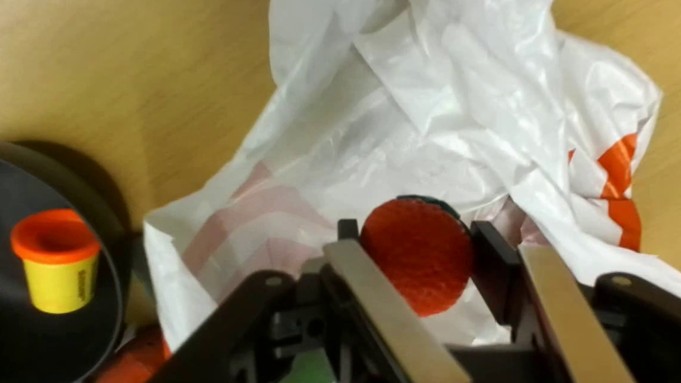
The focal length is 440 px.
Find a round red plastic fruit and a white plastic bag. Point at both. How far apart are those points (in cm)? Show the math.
Round red plastic fruit: pixel (421, 259), depth ≈ 14.7 cm
White plastic bag: pixel (394, 143), depth ≈ 28.4 cm
Difference across the image ≈ 5.3 cm
Depth difference = 28.4 - 14.7 = 13.7 cm
Distance = √(difference across the image² + depth difference²) = √(5.3² + 13.7²) = 14.7 cm
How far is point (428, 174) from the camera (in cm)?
29.1
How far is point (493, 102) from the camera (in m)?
0.234
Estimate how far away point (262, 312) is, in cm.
10.0
